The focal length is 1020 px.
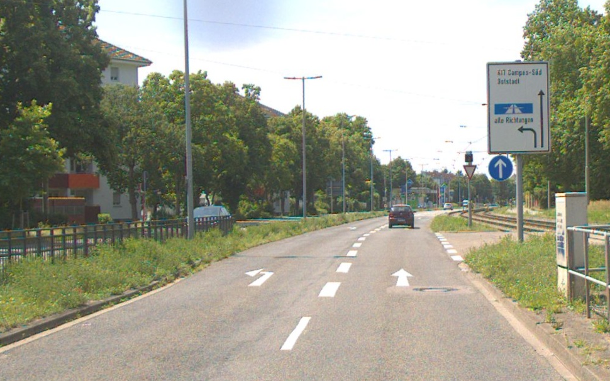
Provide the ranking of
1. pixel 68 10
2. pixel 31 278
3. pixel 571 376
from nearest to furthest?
1. pixel 571 376
2. pixel 31 278
3. pixel 68 10

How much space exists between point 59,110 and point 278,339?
155ft

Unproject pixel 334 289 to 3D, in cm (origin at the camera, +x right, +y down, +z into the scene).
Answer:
(52, 166, 1789)

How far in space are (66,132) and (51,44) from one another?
4.88 meters

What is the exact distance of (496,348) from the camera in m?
10.6

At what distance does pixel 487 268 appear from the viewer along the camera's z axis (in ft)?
63.5

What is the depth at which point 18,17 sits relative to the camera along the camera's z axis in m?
57.6

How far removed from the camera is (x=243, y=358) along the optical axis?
10.3 metres

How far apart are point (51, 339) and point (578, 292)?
6.70 meters

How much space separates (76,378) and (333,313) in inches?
219

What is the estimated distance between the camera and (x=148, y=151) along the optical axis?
76815 millimetres

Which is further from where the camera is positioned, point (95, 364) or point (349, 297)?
point (349, 297)

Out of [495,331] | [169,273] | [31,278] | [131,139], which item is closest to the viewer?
[495,331]

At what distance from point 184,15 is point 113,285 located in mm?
16018

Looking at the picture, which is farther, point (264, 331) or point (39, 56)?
point (39, 56)

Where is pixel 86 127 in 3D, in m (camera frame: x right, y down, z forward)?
(-12.18, -3.35, 58.70)

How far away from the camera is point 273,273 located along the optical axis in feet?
72.7

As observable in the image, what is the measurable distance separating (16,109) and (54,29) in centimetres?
501

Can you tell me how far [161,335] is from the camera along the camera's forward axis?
11989 millimetres

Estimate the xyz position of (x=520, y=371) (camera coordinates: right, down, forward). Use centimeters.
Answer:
(198, 160, 919)

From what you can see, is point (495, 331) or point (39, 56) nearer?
point (495, 331)

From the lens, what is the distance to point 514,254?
67.1 feet

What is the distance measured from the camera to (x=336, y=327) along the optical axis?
1259cm
